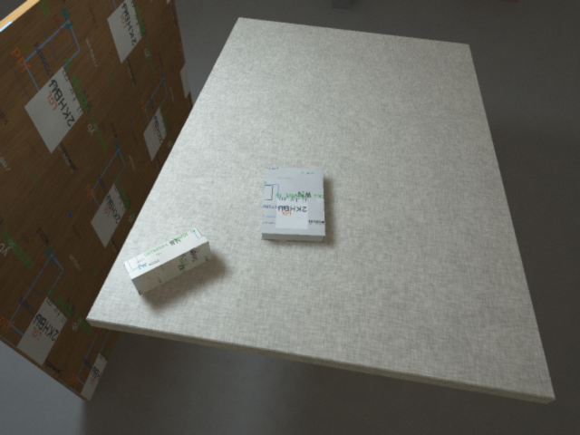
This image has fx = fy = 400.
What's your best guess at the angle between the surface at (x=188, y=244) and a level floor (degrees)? 1
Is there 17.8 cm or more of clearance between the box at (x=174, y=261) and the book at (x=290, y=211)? no
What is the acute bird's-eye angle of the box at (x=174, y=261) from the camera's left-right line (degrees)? 35
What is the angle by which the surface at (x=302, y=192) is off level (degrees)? 0
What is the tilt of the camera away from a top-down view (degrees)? 38
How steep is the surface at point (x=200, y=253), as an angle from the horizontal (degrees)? 90
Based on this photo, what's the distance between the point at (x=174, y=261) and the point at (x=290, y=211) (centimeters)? 23.7
